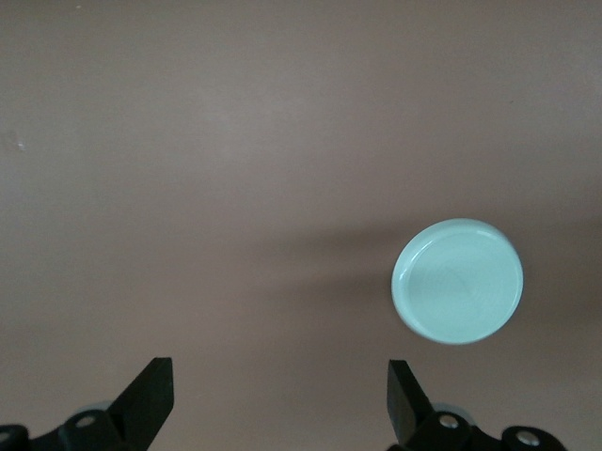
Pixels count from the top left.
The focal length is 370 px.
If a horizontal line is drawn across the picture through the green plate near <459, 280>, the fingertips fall below it.
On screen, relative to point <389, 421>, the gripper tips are higher.
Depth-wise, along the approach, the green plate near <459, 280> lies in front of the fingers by 12.9 inches.
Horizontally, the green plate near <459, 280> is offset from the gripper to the right.
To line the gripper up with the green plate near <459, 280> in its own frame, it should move 8.7 inches right and 1.4 inches down.
